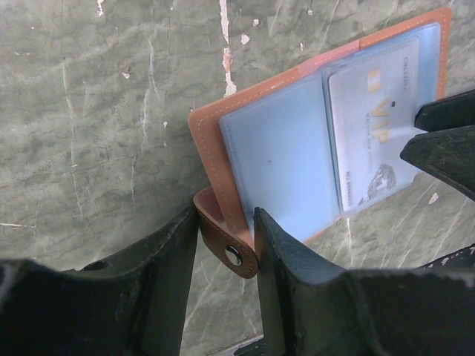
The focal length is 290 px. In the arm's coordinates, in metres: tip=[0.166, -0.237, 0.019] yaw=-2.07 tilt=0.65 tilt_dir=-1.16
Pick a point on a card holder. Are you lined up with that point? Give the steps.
Card holder: at (280, 144)
Spot straight below the gripper: (239, 216)
Error right in the picture ≈ 0.020 m
Error up in the picture ≈ 0.036 m
Picture right, in the arm's axes = (cos(yaw), sin(yaw)) = (cos(-2.07), sin(-2.07)) = (-0.479, -0.878)
Picture up, in the arm's axes = (-sin(yaw), cos(yaw)) = (0.878, -0.479)
Move = error right × picture right + error up × picture up = 0.020 × (-0.479, -0.878) + 0.036 × (0.878, -0.479) = (0.022, -0.035) m
Target = tip + move = (0.166, -0.237) + (0.022, -0.035) = (0.188, -0.272) m
Distance to move = √(0.022² + (-0.035)²) = 0.041 m
Lined up (within 0.02 m)? 0.041 ≥ 0.02, so no
